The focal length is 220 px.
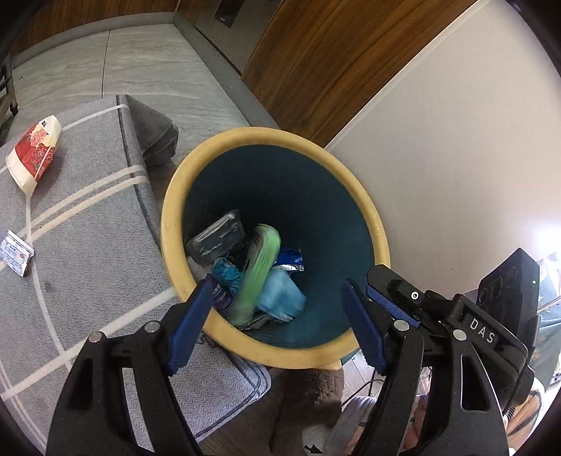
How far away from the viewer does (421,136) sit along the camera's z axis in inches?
8.26

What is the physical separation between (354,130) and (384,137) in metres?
0.049

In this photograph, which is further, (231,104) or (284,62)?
(231,104)

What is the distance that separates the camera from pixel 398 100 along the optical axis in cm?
21.2

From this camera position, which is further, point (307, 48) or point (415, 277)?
point (307, 48)

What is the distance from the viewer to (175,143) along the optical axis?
1.241 ft

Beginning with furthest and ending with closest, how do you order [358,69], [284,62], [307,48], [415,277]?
[284,62] > [307,48] > [358,69] > [415,277]

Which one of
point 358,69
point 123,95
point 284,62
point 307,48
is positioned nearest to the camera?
point 123,95

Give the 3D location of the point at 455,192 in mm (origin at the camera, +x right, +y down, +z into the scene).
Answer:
(223, -48, 200)

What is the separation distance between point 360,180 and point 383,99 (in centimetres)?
12.9

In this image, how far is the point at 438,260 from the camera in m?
0.244

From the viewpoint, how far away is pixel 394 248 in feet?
0.976

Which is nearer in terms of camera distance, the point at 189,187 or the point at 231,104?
the point at 189,187

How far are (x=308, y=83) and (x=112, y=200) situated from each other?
45.3cm

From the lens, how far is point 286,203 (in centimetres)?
34.0

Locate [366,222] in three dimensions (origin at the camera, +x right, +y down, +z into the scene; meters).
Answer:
(0.120, -0.011, 0.276)

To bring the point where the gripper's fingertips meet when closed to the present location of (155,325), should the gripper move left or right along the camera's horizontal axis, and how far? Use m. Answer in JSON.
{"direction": "left", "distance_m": 0.049}

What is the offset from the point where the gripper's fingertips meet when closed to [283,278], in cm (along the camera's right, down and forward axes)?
(0.8, 3.4, 17.3)

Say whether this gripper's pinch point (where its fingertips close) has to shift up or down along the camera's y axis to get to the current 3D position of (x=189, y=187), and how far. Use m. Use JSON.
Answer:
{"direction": "up", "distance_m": 0.071}

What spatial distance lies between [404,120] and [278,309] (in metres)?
0.310

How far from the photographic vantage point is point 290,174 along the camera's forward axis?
0.293 m

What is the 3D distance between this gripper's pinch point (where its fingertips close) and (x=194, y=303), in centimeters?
5.6

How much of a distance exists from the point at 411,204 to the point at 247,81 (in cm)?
57.6

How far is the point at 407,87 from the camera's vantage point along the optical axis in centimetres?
19.3

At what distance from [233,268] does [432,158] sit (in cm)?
32.3

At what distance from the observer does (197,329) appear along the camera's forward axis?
0.088m

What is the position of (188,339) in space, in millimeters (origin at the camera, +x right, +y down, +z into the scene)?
(-37, 45, 77)
